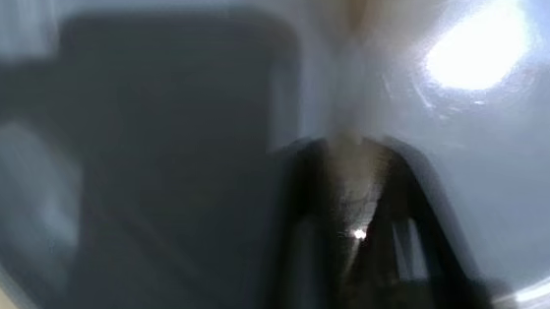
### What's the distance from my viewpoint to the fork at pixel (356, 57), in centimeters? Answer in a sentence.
The distance from the camera to the fork at pixel (356, 57) is 12.8 centimeters.

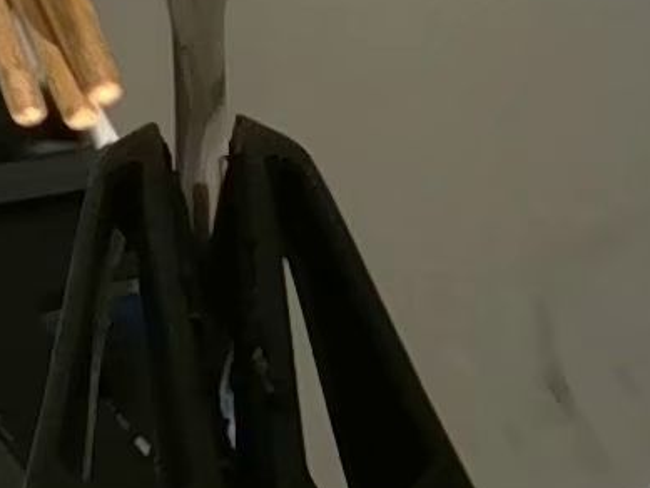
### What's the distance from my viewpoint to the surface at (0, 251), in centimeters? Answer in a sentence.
The distance from the camera to the surface at (0, 251) is 43.4 centimeters.

